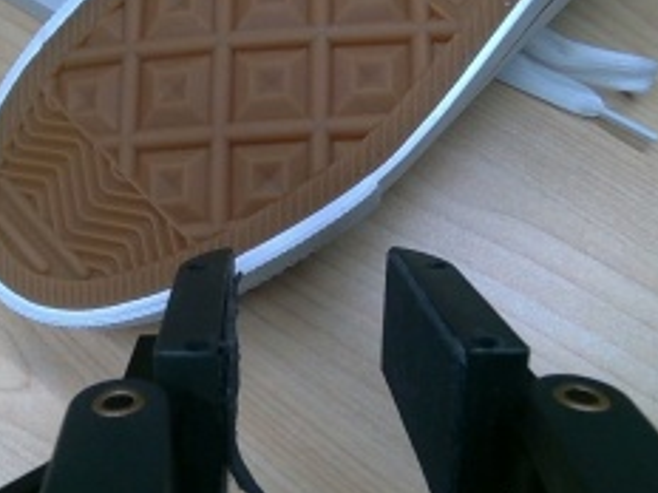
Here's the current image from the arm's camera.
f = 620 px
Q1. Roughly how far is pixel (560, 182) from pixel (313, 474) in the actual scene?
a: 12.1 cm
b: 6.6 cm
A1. a

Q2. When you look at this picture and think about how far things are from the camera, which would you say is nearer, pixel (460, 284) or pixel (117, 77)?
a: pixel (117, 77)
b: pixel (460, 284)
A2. b

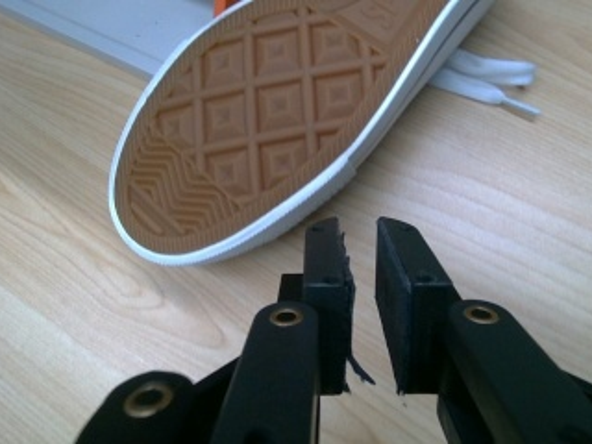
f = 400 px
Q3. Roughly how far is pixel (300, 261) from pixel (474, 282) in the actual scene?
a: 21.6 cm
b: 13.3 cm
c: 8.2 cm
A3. c

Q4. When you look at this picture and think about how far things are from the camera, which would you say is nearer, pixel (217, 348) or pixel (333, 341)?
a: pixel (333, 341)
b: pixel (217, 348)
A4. a

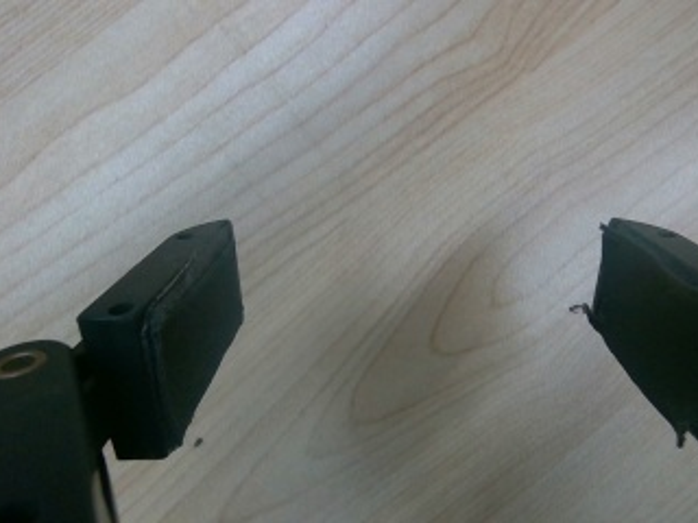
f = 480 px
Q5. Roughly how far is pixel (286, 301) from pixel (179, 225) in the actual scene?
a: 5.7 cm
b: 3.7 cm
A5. b

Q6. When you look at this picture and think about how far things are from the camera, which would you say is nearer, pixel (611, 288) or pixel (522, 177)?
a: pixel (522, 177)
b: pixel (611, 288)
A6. b

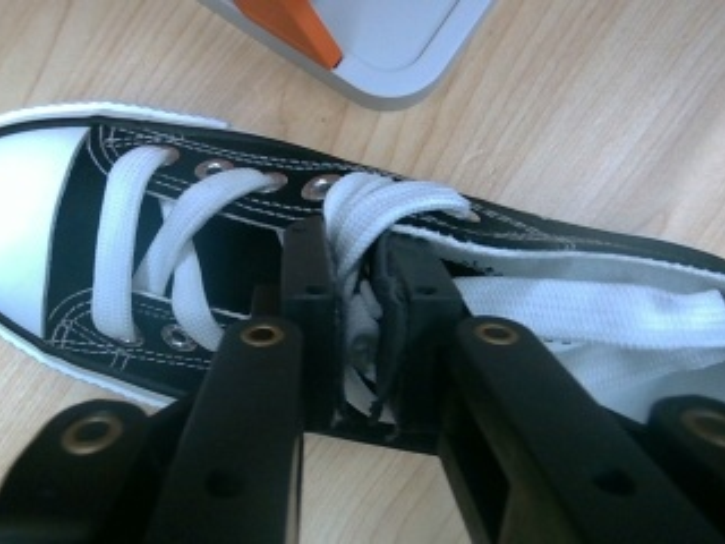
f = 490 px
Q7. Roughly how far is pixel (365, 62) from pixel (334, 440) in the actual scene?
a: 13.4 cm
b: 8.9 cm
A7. a

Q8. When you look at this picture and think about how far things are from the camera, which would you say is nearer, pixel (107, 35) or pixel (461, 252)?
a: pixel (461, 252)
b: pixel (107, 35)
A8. a

